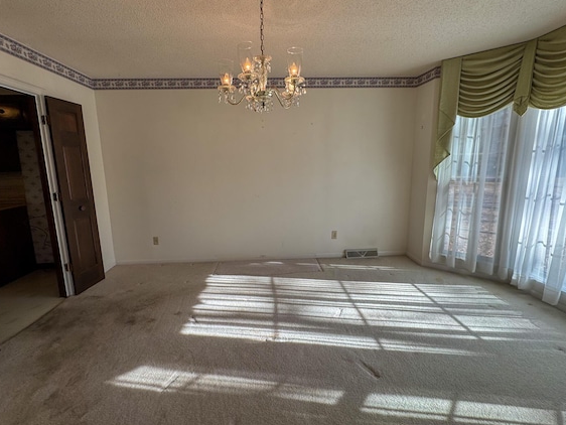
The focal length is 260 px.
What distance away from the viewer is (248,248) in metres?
3.86

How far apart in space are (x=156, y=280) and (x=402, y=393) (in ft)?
9.20

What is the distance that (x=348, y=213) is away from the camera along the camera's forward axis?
153 inches

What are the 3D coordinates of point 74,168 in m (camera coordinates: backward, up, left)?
(-2.82, 0.49, 2.33)

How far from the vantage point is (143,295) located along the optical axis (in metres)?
2.88

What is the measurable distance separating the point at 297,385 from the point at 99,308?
2140mm

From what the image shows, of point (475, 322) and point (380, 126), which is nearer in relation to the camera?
point (475, 322)

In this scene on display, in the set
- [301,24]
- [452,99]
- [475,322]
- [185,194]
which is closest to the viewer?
[301,24]

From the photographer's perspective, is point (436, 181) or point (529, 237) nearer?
point (529, 237)

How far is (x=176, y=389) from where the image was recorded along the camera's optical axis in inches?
67.7

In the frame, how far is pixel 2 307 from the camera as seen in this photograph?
2.63 metres

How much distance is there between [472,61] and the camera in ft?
9.33

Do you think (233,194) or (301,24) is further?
(233,194)

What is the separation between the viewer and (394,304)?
107 inches

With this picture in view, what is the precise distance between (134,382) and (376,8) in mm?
3097

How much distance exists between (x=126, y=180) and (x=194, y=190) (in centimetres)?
93

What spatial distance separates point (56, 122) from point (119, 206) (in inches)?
51.2

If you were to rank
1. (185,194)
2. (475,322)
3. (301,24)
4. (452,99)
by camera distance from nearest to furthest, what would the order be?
(301,24) → (475,322) → (452,99) → (185,194)

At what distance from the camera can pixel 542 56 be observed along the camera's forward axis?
2429 millimetres

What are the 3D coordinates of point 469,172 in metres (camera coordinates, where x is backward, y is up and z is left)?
(-3.11, 0.47, -2.17)

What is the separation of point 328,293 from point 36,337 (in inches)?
106

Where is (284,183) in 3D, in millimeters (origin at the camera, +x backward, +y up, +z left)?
(-3709, 415, -11)

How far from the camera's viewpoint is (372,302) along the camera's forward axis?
2.75m
